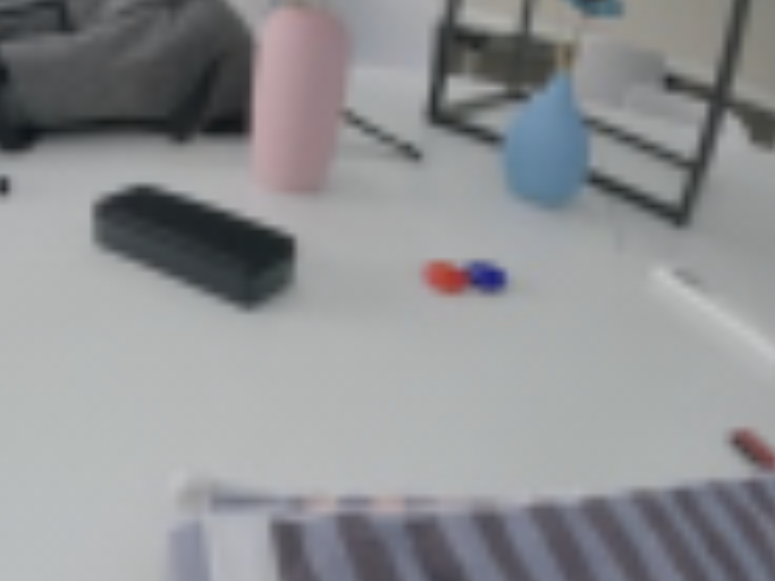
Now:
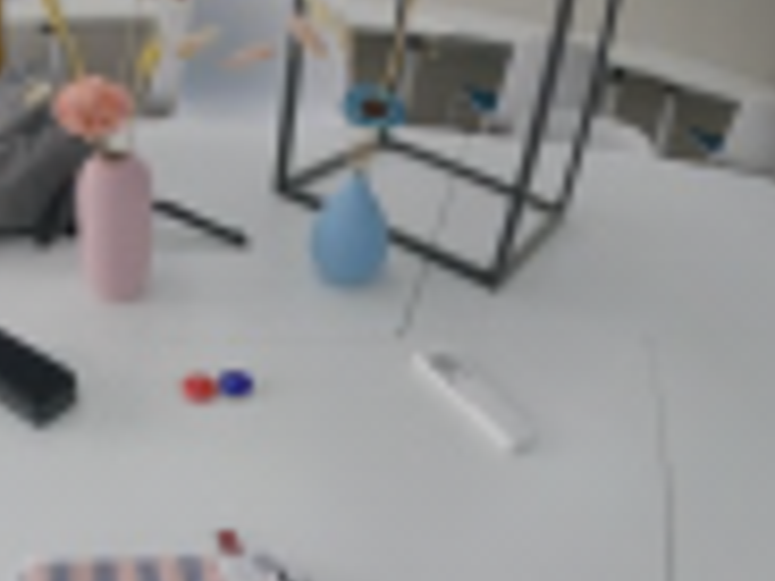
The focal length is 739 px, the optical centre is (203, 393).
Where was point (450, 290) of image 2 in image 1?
[640, 221]
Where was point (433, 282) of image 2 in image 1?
[621, 212]
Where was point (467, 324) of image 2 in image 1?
[677, 251]
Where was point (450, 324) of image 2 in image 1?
[663, 249]
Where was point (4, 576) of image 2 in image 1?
[254, 500]
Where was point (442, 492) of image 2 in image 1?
[743, 407]
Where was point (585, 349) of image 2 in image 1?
out of view
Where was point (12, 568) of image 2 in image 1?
[264, 488]
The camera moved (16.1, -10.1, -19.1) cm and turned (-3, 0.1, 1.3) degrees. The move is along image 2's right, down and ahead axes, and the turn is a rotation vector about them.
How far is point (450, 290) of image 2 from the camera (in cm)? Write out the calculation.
Match in image 1: (640, 221)
Lens distortion: too large to triangulate
Estimated depth ~ 84.1 cm
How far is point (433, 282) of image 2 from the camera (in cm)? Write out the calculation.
Match in image 1: (621, 212)
Lens distortion: too large to triangulate
Estimated depth ~ 85.0 cm
